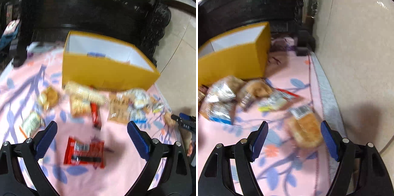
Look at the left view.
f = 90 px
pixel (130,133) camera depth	104 mm.
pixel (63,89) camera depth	259 mm.
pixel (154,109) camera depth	307 mm.
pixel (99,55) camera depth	367 mm.
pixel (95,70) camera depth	218 mm.
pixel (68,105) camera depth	233 mm.
